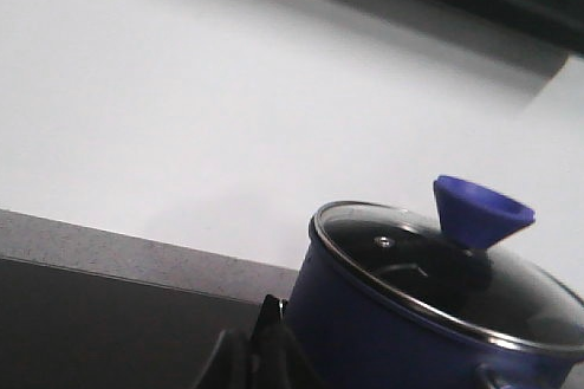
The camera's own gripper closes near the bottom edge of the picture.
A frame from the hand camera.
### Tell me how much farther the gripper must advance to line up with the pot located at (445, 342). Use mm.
135 millimetres

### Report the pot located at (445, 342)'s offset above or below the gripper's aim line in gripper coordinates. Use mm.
84 millimetres down

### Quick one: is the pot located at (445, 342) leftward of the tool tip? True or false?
false

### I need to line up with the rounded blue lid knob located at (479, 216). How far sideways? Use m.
0.119 metres to the right

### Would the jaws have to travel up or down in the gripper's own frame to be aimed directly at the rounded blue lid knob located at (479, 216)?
down

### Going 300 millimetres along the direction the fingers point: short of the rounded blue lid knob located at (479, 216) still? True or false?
false

